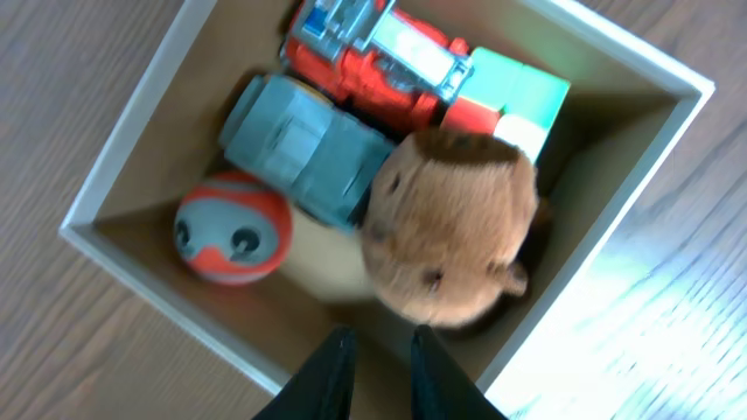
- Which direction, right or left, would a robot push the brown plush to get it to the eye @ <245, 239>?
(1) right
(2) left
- 2
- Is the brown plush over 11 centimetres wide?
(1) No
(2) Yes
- 1
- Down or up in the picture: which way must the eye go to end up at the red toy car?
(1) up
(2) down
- 1
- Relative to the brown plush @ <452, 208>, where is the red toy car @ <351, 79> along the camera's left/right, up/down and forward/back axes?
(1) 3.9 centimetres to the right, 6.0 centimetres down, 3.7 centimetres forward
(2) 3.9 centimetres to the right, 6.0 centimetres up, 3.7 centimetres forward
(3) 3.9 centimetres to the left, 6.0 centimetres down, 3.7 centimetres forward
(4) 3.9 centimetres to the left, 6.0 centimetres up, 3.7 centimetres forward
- 4
